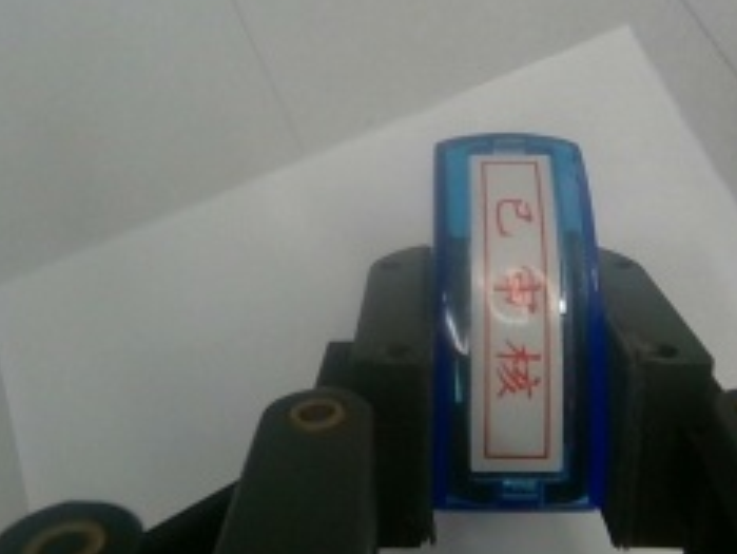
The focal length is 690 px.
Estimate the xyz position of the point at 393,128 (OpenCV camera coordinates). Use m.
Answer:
(0.006, -0.032, 0.148)

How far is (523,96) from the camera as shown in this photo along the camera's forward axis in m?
0.146

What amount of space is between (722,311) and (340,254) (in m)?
0.076

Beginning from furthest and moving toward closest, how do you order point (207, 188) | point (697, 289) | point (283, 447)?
point (207, 188) > point (697, 289) > point (283, 447)

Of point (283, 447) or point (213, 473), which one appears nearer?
point (283, 447)

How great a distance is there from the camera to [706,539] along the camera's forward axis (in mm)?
69

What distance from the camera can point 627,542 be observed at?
0.254ft

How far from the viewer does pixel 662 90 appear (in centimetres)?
14.2

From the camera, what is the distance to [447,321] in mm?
88

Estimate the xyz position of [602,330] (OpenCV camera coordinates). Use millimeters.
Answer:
(29, 7, 83)

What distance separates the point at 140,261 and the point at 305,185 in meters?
0.037

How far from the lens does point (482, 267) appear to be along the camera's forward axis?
87mm

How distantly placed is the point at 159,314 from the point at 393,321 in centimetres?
7.4

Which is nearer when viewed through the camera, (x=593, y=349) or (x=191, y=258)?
(x=593, y=349)

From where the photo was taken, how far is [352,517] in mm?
57

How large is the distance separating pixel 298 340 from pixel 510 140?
0.063 m

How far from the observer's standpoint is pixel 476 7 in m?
0.155

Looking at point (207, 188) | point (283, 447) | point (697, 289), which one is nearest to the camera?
point (283, 447)

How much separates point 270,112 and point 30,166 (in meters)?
0.054

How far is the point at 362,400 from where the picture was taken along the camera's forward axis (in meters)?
0.073

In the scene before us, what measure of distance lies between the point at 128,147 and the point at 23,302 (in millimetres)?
39

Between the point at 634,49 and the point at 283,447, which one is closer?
the point at 283,447

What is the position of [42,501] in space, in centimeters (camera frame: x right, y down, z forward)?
(-6.1, 4.2, 13.6)
